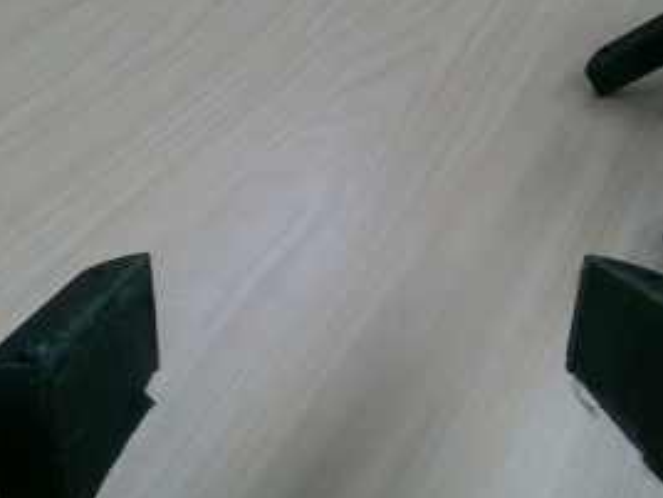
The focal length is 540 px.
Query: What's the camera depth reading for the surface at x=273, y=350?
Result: The camera is 18.7 centimeters from the surface at x=273, y=350.
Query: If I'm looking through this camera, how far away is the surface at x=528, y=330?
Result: Close to 19.9 centimeters.
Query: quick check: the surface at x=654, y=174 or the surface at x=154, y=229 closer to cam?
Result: The surface at x=154, y=229 is closest.
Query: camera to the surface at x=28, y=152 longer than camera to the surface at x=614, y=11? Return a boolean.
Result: false
